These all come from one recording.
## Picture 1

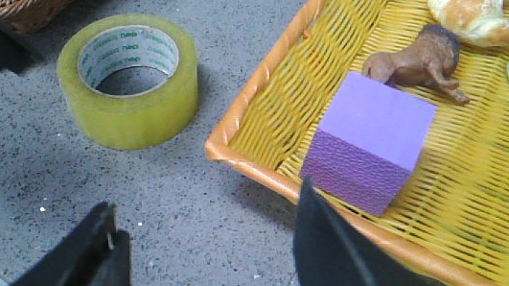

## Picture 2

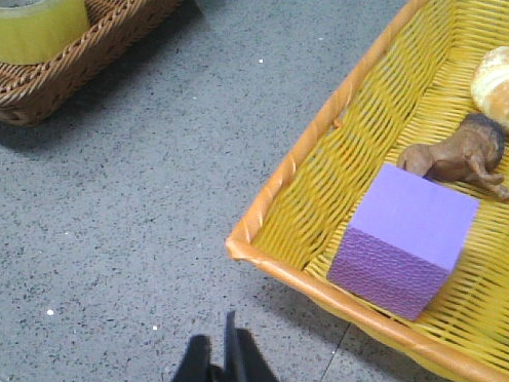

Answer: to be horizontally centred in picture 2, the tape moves right.
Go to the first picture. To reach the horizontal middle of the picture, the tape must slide right.
